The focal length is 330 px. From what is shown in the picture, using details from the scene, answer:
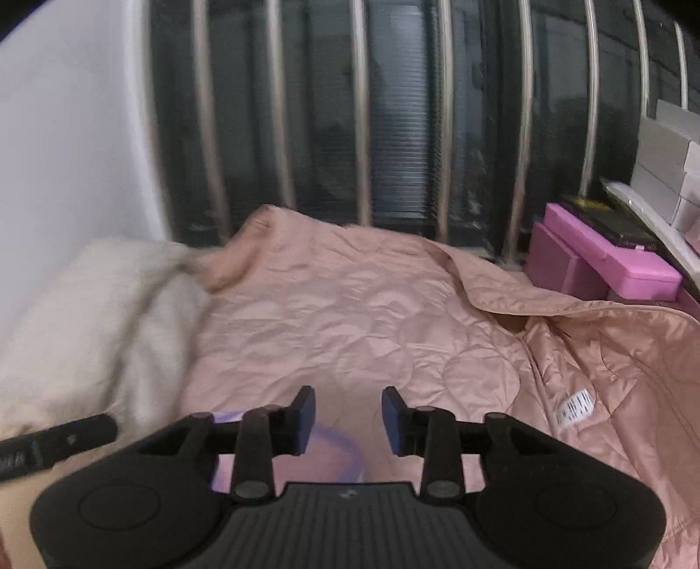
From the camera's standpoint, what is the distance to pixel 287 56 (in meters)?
0.395

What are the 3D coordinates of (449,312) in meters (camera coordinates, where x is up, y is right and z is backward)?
(0.006, 0.131, -0.413)

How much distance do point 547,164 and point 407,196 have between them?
0.859 feet

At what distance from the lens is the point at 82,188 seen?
1.426ft

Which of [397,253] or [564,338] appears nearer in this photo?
[564,338]

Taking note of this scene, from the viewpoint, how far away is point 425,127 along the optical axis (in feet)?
1.468

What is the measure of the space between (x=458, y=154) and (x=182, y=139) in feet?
1.783

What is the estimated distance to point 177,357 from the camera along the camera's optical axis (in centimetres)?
31.3

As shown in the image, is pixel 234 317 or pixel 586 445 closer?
pixel 586 445

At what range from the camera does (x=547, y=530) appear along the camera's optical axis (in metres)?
0.040

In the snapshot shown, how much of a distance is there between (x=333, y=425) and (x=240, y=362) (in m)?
0.141

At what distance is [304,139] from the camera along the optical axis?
48.2 cm

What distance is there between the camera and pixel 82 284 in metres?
0.313

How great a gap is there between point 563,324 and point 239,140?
574 millimetres

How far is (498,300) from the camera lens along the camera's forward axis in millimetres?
375

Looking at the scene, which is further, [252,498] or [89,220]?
[89,220]

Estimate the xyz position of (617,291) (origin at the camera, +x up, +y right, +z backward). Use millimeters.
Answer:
(29, 308, -279)

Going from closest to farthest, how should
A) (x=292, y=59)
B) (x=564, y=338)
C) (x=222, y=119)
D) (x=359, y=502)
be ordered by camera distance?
(x=359, y=502) < (x=564, y=338) < (x=292, y=59) < (x=222, y=119)

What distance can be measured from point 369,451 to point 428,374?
0.360 feet

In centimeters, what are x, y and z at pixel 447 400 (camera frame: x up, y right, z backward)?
(-8.0, 9.5, -29.8)

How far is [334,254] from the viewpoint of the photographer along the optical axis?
0.538 meters

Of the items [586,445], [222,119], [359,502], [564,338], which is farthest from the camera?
[222,119]

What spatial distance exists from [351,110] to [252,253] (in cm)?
28.7
